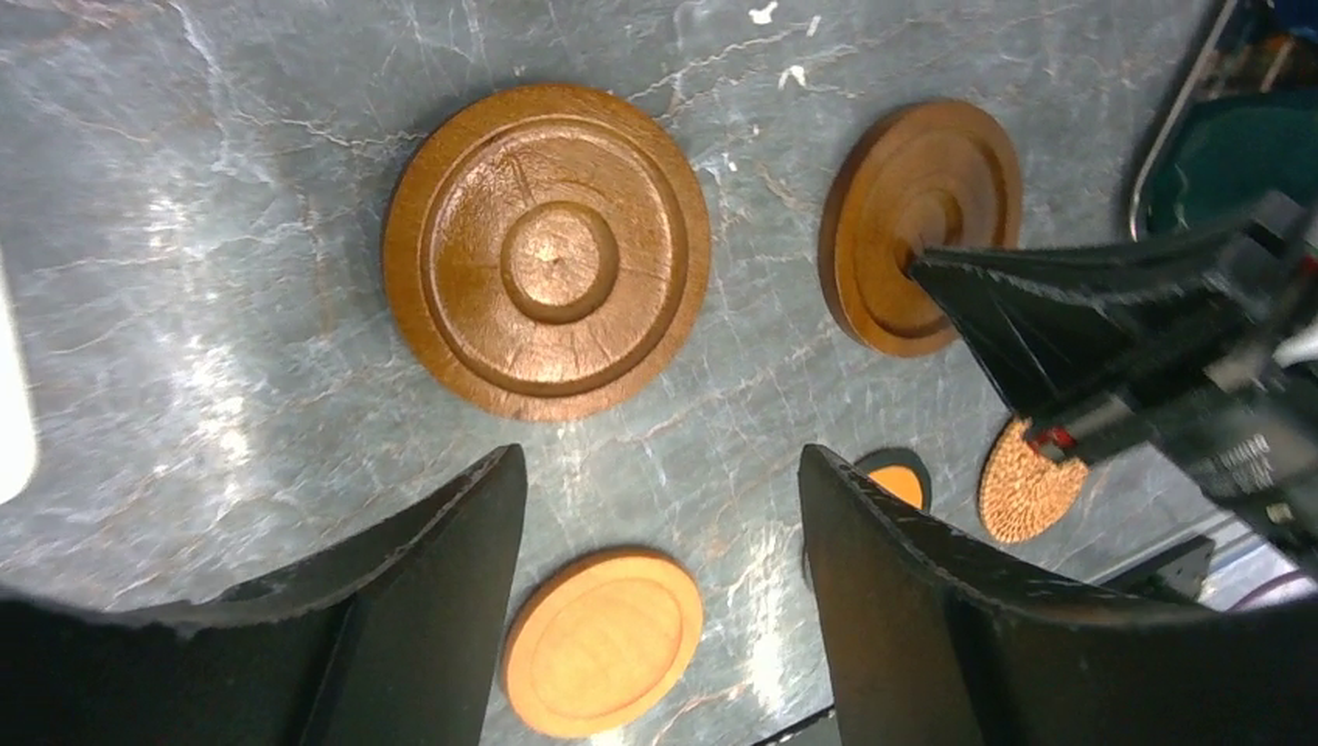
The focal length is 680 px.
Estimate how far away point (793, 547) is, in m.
0.327
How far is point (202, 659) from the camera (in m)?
0.046
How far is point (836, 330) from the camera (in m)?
0.295
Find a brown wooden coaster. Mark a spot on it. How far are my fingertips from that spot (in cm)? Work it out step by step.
Where the fingertips would meet: pixel (660, 459), depth ~ 14.9 cm
Brown wooden coaster: pixel (546, 229), depth ~ 21.5 cm
Ahead = object depth - fingertip depth = 21.5 - 14.9 = 6.6 cm
Right of the fingertips ~ -3.8 cm
Down from the fingertips ~ -6.5 cm
Distance = sqrt(ahead**2 + right**2 + down**2) = sqrt(6.6**2 + (-3.8)**2 + (-6.5)**2) = 10.0 cm
